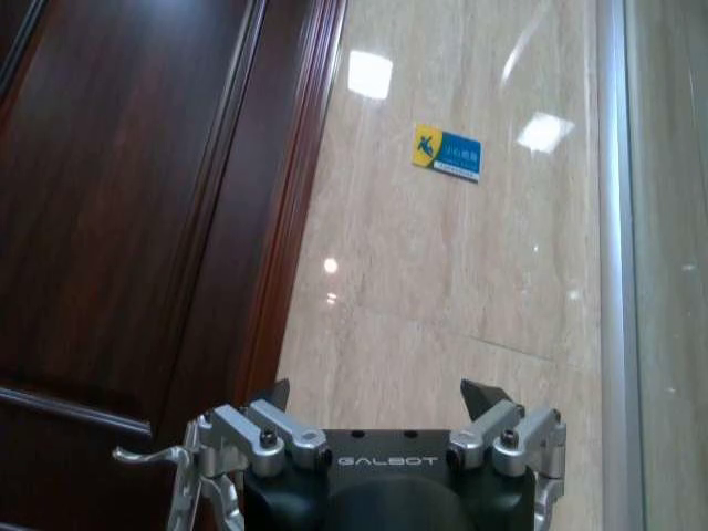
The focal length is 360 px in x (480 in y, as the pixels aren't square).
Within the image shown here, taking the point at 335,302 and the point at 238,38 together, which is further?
the point at 238,38

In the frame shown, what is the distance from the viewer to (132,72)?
726 mm

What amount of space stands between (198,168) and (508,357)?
61.8 cm

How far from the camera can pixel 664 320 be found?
56.5 centimetres

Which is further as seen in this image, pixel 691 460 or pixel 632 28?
pixel 632 28

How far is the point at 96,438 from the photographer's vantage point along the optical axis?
1.874 feet

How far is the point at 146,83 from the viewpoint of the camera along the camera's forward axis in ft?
2.376

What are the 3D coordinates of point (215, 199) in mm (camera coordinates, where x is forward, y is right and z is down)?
(685, -275, -101)

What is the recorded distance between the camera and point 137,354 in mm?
610

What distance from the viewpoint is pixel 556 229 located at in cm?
63.4

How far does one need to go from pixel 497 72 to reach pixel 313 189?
404mm

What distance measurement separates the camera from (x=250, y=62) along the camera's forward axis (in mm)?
746

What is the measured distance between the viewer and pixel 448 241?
60.7 centimetres

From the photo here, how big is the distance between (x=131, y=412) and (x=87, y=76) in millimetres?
513

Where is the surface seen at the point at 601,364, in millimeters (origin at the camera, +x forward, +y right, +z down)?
(583, 395, 116)

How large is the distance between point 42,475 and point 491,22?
0.992 metres

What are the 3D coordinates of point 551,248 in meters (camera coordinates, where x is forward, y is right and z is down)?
(0.624, 0.335, -0.028)

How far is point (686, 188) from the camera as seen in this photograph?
24.38 inches

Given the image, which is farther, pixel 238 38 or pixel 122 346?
pixel 238 38

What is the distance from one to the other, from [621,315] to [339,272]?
1.493 ft

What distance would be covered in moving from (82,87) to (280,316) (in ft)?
1.883
